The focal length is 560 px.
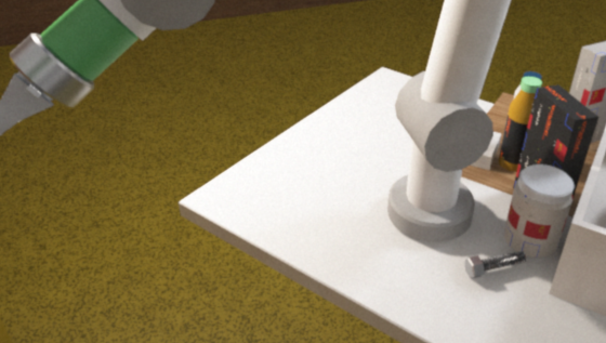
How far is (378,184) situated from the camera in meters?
0.88

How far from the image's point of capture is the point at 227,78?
101.44 inches

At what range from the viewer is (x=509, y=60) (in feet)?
8.85

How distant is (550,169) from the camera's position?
28.31 inches

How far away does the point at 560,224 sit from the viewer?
2.313 feet

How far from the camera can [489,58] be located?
0.65 m

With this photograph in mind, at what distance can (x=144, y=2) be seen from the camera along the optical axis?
1.850ft

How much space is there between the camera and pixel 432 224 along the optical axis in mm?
754

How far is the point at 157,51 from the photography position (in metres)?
2.81
